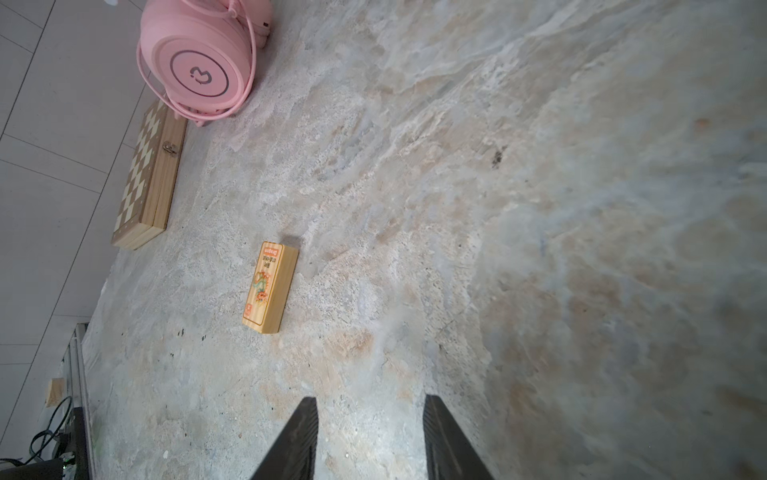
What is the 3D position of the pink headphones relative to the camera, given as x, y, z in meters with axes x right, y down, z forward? (-0.157, -0.190, 0.252)
